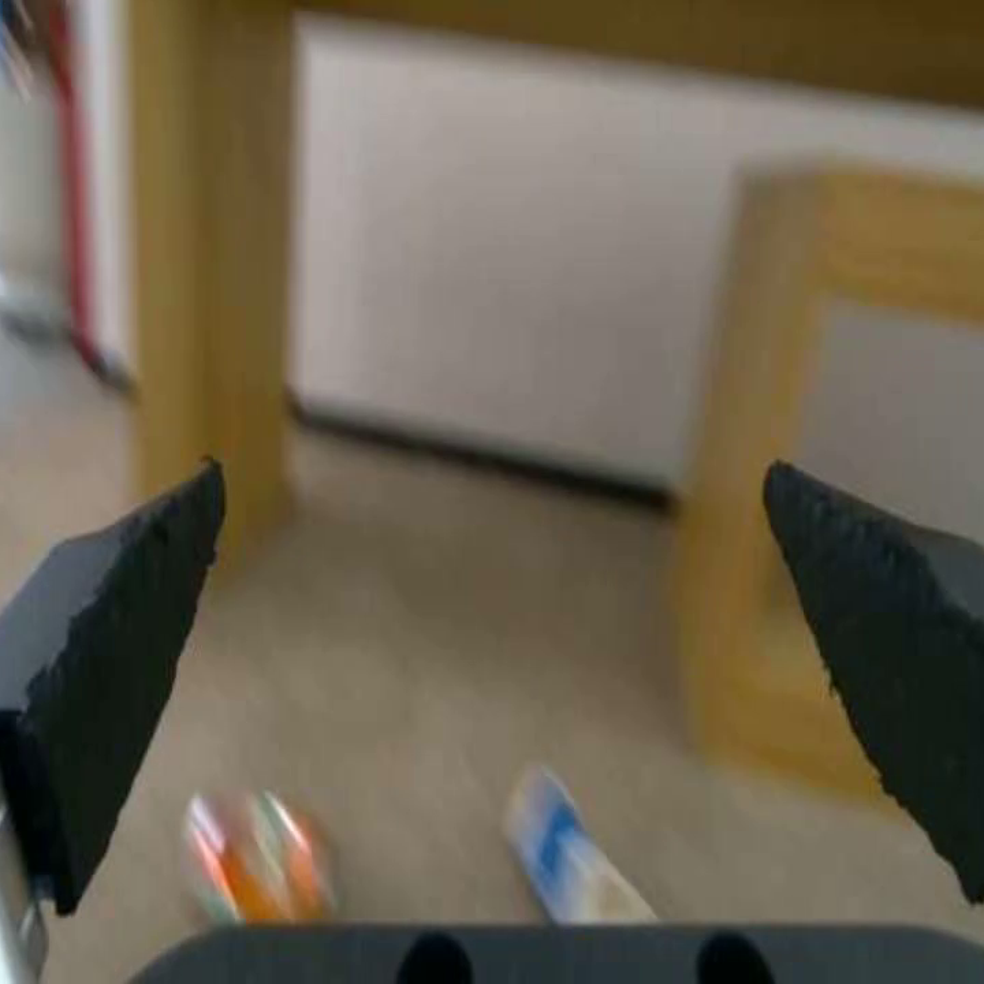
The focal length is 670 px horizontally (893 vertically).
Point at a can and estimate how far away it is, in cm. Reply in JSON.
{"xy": [258, 854], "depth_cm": 50.8}
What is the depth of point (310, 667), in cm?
75.9
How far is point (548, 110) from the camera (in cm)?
116.1
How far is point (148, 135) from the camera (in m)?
0.661
